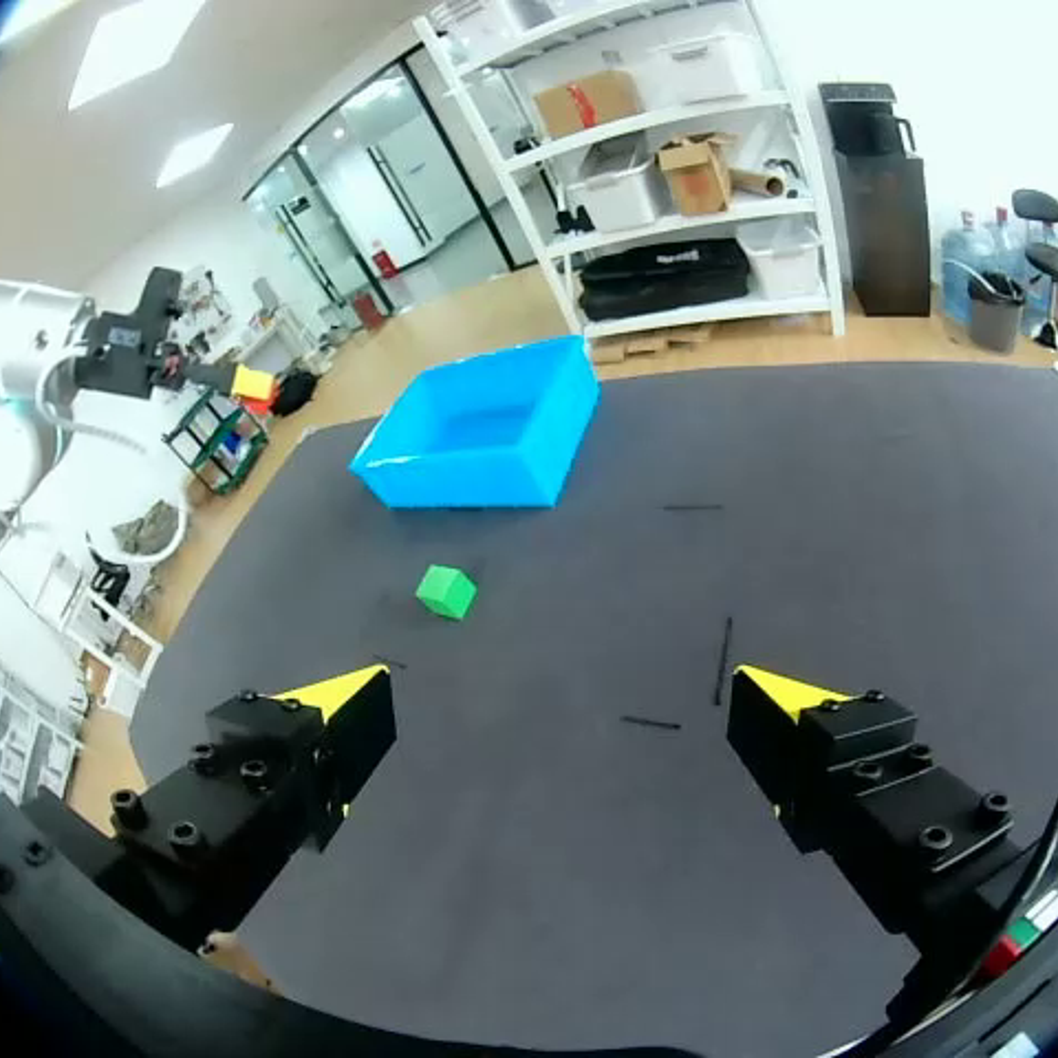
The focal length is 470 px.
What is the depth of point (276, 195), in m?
2.941
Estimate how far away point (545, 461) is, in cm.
38.4
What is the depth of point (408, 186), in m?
3.008
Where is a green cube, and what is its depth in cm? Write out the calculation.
Location: (448, 594)
Edge pixels: (420, 578), (470, 603)
Apparent size = √((470 − 420)² + (603 − 578)²) = 56 px
Real size ≈ 4.5 cm
Distance from the camera = focal length × real size / apparent size = 470 × 4.5 / 56 = 37.8 cm
